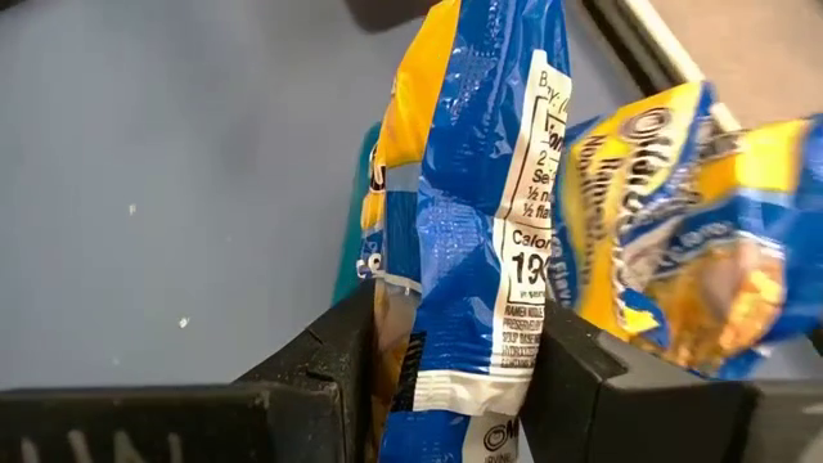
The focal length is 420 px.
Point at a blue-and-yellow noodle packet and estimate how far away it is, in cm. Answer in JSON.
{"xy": [476, 113], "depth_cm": 7.1}
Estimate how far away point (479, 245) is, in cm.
7.0
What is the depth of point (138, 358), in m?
0.291
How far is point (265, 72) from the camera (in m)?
0.334
